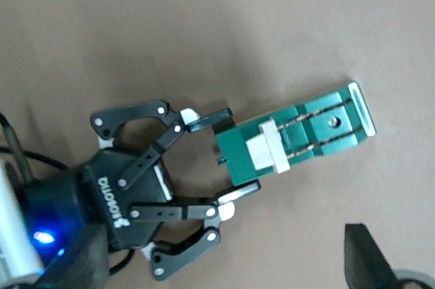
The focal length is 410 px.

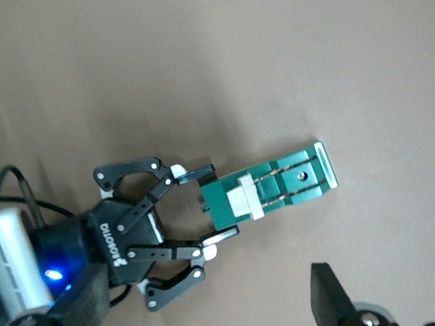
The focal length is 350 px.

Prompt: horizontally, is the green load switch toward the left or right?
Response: right

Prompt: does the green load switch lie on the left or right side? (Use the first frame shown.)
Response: right

